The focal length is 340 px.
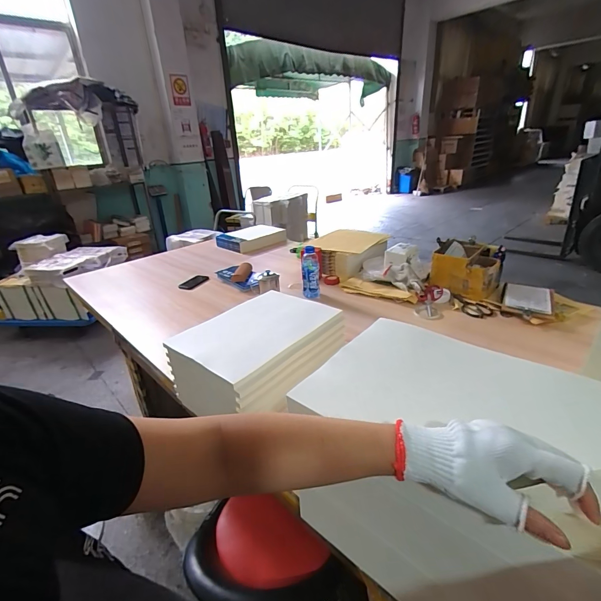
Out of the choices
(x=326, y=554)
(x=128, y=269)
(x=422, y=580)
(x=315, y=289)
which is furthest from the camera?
(x=128, y=269)

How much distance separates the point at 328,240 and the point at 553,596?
1467 millimetres

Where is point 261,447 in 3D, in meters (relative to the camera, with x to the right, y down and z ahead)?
(-0.039, 0.147, 0.337)

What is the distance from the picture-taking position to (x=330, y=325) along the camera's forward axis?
0.84 meters

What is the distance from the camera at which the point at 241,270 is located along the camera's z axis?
1519mm

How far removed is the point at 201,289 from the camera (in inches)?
59.78

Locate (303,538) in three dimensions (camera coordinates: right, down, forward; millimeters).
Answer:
(5, 556, 794)

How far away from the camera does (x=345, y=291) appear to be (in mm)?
1396

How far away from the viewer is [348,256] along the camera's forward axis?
150.8cm

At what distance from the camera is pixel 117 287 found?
156.2cm

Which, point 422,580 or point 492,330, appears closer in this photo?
point 422,580

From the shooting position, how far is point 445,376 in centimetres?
49.5

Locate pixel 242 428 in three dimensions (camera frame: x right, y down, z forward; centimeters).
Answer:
(-6.0, 13.2, 34.9)

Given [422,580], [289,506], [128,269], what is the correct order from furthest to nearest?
[128,269]
[289,506]
[422,580]

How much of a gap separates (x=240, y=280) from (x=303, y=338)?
0.77m

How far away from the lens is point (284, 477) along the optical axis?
34.0cm

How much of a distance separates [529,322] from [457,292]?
0.26m

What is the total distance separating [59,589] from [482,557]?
366 mm

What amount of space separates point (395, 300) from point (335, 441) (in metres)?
1.01

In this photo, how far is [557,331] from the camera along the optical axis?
1060mm

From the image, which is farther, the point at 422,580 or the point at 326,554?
the point at 326,554

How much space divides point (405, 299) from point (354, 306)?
7.43 inches

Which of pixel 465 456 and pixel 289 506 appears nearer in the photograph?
pixel 465 456
